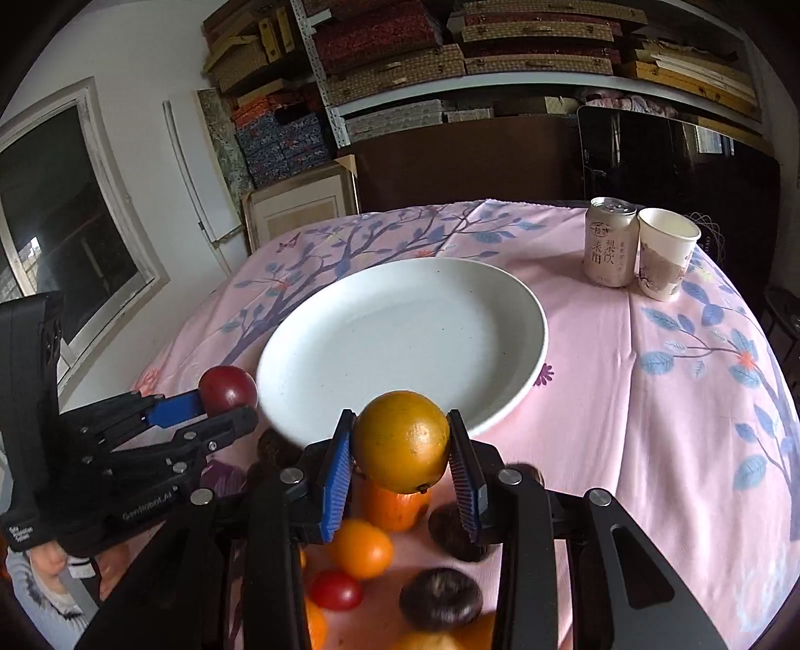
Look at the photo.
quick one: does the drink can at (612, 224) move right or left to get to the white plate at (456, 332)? Left.
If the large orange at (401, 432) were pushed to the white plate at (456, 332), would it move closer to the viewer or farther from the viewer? Farther.
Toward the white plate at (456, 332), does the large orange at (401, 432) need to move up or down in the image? Up.
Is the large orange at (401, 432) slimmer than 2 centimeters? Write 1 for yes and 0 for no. 0
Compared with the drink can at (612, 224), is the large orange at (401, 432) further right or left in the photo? Left.
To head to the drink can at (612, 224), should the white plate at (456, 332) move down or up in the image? Up.
